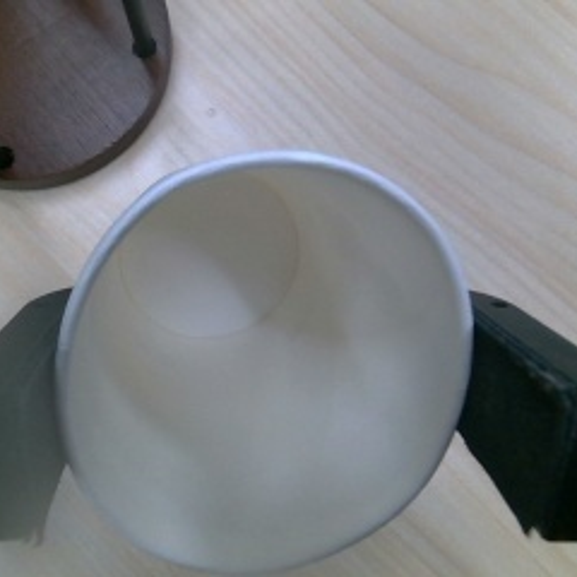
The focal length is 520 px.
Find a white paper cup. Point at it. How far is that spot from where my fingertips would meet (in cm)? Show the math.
Where the fingertips would meet: at (259, 318), depth ≈ 11.2 cm
White paper cup: at (263, 359), depth ≈ 13.9 cm
Forward = object depth − fingertip depth = 13.9 − 11.2 = 2.7 cm
Right of the fingertips ≈ 0.3 cm
Down from the fingertips ≈ 1.3 cm
Total distance = √(forward² + right² + down²) = √(2.7² + 0.3² + 1.3²) = 3.0 cm
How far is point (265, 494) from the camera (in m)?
0.094
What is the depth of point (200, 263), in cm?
14.4
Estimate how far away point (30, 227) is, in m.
0.190
